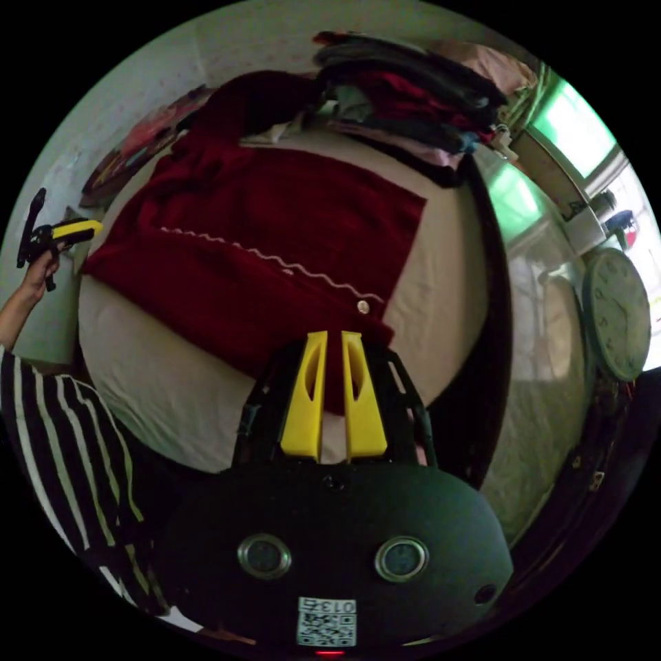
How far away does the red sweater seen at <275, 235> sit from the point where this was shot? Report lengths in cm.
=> 25.1 centimeters, roughly.
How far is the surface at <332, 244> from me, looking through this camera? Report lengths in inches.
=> It's roughly 10.0 inches from the lens.
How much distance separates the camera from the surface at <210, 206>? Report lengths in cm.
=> 25.9 centimeters.
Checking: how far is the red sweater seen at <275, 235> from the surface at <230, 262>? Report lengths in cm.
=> Approximately 7.5 centimeters.
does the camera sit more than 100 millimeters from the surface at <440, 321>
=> Yes.
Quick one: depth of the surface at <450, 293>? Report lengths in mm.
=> Depth: 265 millimeters.
